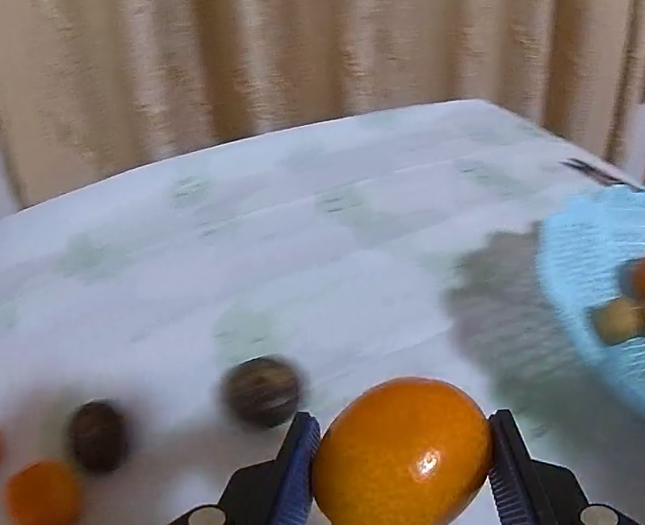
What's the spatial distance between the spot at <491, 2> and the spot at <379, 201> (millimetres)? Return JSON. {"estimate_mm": 560}
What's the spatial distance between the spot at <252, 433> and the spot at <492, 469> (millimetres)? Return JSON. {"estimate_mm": 164}
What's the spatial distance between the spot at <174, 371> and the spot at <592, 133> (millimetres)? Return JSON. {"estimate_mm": 966}
